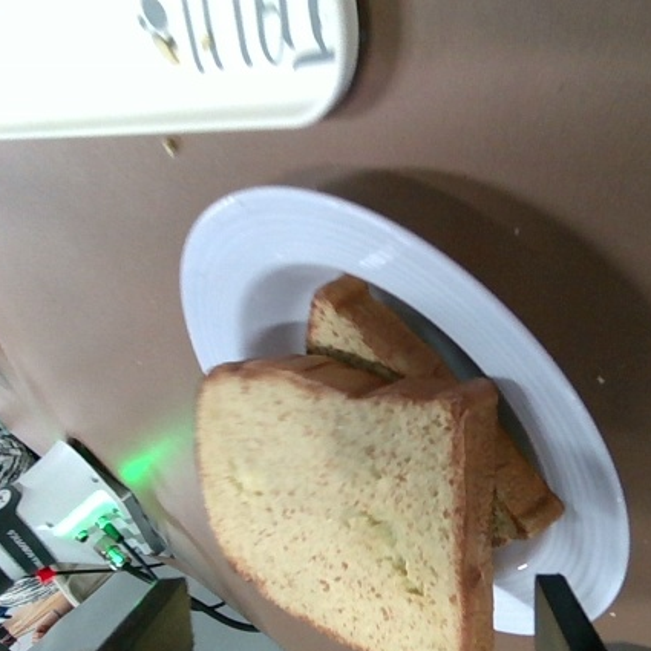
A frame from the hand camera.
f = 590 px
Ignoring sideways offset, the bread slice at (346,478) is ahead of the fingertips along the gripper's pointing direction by 45 mm.
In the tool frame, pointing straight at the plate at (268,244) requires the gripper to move up.
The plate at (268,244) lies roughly 123 mm from the fingertips.
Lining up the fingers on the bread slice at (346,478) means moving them 8 mm left and 17 mm up.
